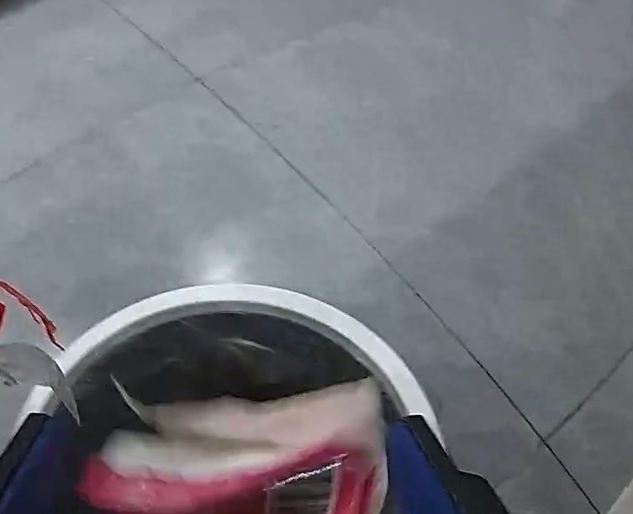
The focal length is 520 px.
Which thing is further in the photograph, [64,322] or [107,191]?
[107,191]

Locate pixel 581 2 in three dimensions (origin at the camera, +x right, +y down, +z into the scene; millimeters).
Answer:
(718, -657, 1111)

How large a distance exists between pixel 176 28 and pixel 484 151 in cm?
69.8

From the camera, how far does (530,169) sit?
741 mm

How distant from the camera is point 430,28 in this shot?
98.8cm

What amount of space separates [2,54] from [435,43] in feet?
3.337

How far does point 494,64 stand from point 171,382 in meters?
0.853

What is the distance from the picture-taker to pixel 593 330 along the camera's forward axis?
1.910 ft

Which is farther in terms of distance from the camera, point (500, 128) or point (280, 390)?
point (500, 128)

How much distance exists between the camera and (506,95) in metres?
0.851

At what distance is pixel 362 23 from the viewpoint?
39.37 inches

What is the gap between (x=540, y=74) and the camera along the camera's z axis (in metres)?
0.893

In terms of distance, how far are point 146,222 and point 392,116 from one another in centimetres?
42.0

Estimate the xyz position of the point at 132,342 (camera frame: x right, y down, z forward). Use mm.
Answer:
(-113, 53, 304)

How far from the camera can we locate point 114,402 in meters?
0.313

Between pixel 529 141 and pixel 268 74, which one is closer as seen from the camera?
pixel 529 141

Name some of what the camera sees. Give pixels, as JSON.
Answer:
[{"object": "pink package", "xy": [215, 503]}]

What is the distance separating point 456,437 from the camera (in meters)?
0.513
